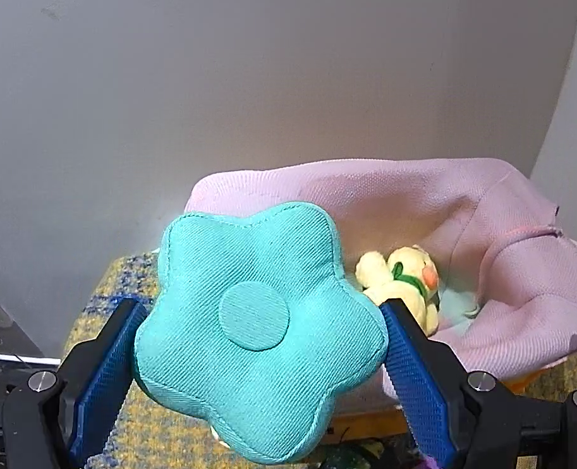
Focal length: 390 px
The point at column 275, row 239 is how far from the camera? I'd estimate 11.3 cm.
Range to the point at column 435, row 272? 35.1 cm.
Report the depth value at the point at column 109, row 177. Around 41.6 cm.
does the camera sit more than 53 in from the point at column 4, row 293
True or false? False
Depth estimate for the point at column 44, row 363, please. The camera is 74.8 cm from the point at column 44, row 363.
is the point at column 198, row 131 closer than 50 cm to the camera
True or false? True
